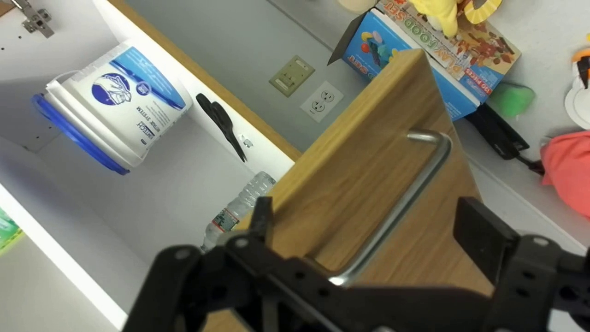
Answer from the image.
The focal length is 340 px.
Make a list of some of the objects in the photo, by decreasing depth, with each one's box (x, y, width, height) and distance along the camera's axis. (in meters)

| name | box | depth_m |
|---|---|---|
| black handled tool | [465, 103, 79, 73] | 0.835 |
| green toy | [486, 82, 50, 36] | 0.728 |
| red cloth | [540, 131, 50, 86] | 0.715 |
| blue toy food box | [329, 8, 151, 113] | 0.701 |
| clear plastic bottle | [201, 172, 75, 80] | 0.690 |
| black scissors | [196, 94, 51, 68] | 0.566 |
| white plastic bucket | [46, 40, 147, 128] | 0.562 |

